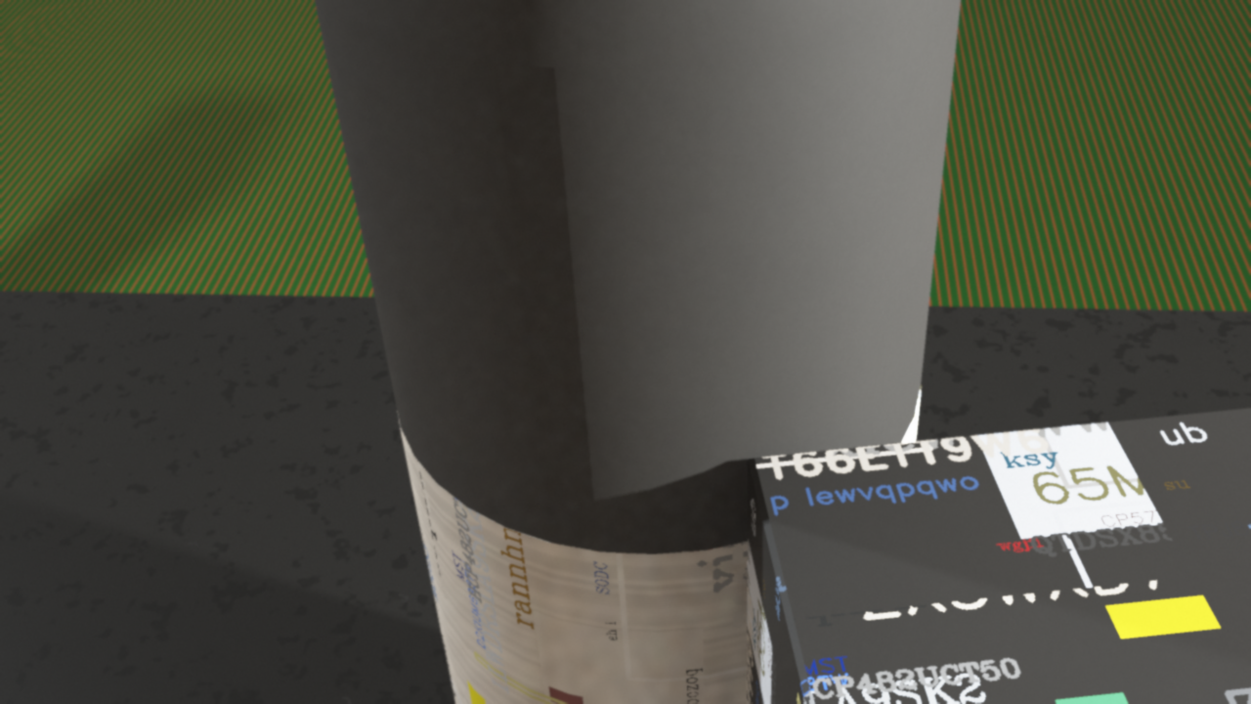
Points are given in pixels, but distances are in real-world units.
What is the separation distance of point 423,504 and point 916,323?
0.084 metres

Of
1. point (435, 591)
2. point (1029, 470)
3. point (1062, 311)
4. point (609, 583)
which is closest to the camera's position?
point (1029, 470)

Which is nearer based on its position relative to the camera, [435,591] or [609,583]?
[609,583]

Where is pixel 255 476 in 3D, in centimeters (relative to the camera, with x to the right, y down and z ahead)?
(-11.9, 4.0, 44.9)

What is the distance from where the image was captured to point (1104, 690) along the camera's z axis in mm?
158

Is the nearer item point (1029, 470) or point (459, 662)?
point (1029, 470)

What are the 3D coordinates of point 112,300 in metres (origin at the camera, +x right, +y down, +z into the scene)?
(-0.194, -0.019, 0.530)

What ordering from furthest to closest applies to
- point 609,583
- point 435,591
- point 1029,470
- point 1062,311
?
point 1062,311
point 435,591
point 609,583
point 1029,470

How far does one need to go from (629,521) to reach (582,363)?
0.029 metres

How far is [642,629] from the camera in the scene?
21.3 centimetres

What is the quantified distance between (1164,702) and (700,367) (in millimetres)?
68

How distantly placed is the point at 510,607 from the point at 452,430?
0.114 ft

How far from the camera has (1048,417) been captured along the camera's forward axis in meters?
0.452

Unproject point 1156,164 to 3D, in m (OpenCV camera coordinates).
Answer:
(0.775, -0.273, 2.042)

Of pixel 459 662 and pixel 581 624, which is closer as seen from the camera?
pixel 581 624

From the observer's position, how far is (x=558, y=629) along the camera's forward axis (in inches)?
8.56

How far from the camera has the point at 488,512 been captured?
0.686ft

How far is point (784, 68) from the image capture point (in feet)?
0.519

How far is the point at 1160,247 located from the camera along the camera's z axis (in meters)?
1.879

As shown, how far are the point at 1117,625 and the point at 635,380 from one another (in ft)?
0.216

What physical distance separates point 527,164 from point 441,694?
244 millimetres

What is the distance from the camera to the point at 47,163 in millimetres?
2211

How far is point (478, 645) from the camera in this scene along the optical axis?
9.30 inches
